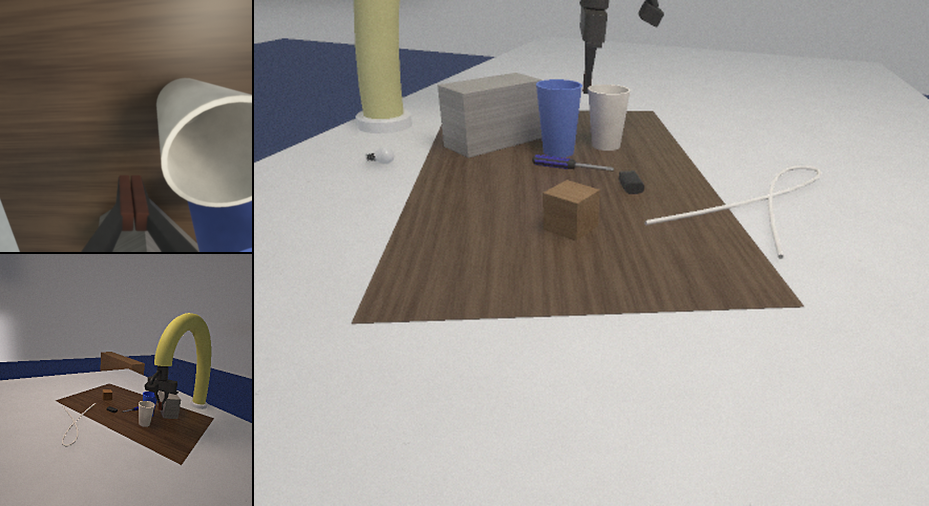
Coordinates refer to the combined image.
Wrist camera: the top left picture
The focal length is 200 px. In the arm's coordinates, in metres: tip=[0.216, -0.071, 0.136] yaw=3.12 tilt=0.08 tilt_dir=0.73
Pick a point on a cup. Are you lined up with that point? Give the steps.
Cup: pixel (217, 143)
Where the gripper would land: (128, 133)
Gap right in the picture ~ 0.067 m
Gap up in the picture ~ 0.014 m (measured in the arm's xy plane; from this camera angle, the point appears below the landing spot)
Picture right, in the arm's axes = (cos(yaw), sin(yaw)) = (cos(3.12), sin(3.12)) = (-1.000, 0.022)
Picture up, in the arm's axes = (-sin(yaw), cos(yaw)) = (-0.022, -1.000)
Move = gap right * picture right + gap up * picture up = 0.067 * (-1.000, 0.022) + 0.014 * (-0.022, -1.000) = (-0.067, -0.013) m
New position = tip + move = (0.216, -0.071) + (-0.067, -0.013) = (0.149, -0.084) m
Length of the move = sqrt((-0.067)**2 + (-0.013)**2) = 0.068 m
Lined up (within 0.02 m)? 0.068 >= 0.02, so no
